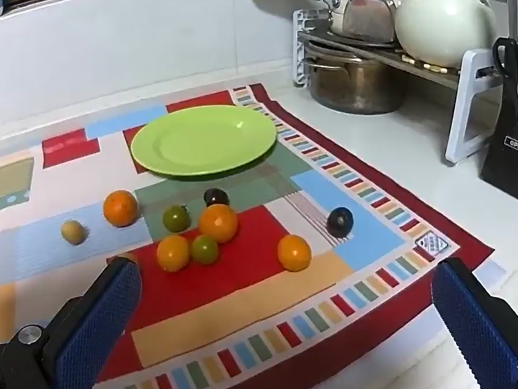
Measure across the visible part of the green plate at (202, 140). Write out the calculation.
Actual size ≈ 21.7 cm
Edge pixels: (130, 149), (276, 132)
Apparent size = √((276 − 130)² + (149 − 132)²) = 147 px
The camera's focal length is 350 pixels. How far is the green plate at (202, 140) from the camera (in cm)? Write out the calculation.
Depth = focal length × actual size / apparent size = 350 × 21.7 / 147 = 51.7 cm
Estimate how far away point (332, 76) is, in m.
0.609
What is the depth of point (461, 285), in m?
0.087
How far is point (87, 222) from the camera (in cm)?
36.5
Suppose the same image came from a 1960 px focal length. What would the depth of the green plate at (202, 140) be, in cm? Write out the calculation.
Depth = focal length × actual size / apparent size = 1960 × 21.7 / 147 = 289.3 cm
